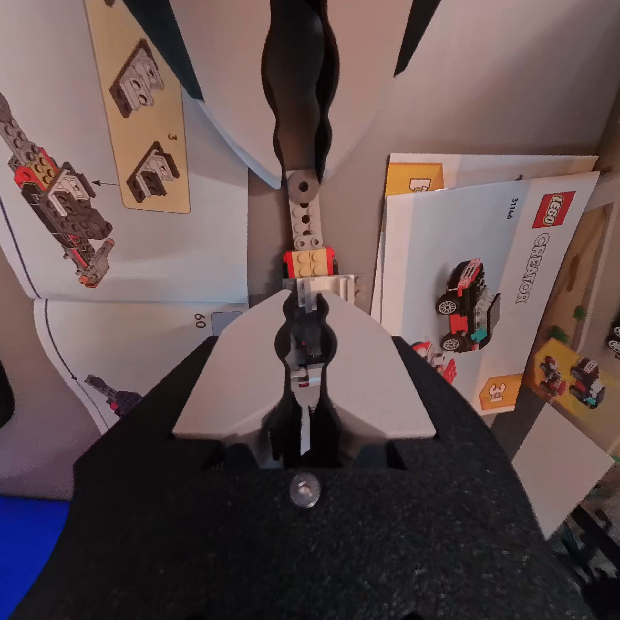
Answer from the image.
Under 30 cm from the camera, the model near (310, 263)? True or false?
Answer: True
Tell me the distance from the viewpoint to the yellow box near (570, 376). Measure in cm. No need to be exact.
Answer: 18
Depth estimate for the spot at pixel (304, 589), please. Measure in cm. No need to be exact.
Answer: 4
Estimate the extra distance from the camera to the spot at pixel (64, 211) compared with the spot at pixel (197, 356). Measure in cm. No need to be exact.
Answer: 5
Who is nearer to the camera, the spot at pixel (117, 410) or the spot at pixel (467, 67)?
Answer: spot at pixel (467, 67)
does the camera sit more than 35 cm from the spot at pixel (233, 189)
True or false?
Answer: False
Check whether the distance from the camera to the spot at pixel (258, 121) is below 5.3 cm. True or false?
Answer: False
